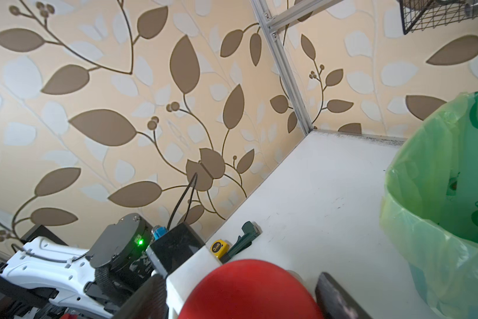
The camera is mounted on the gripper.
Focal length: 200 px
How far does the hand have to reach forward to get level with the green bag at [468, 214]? Still 19.6 cm.
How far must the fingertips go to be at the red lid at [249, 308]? The gap is 1.9 cm.
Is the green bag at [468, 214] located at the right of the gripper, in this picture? yep
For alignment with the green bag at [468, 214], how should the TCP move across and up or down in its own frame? Go 37.1 cm right and 11.1 cm down.
